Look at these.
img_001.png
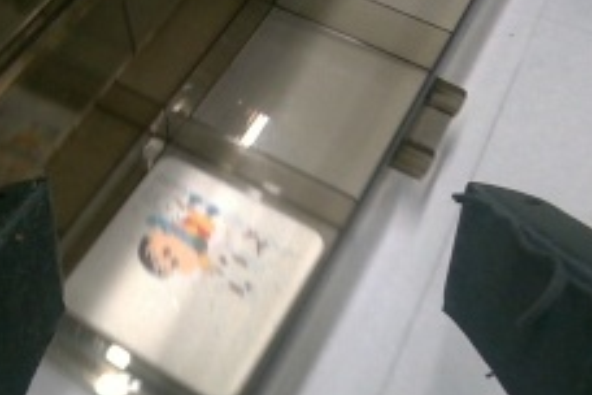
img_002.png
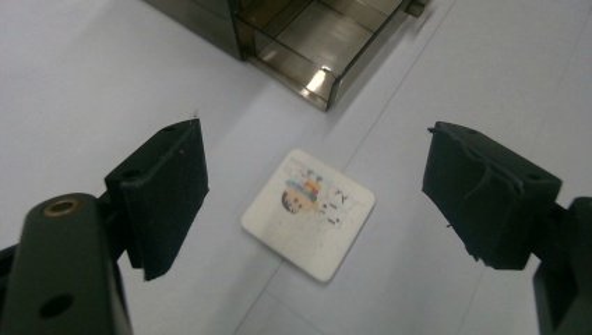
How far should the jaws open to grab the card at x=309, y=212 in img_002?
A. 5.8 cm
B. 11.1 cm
A
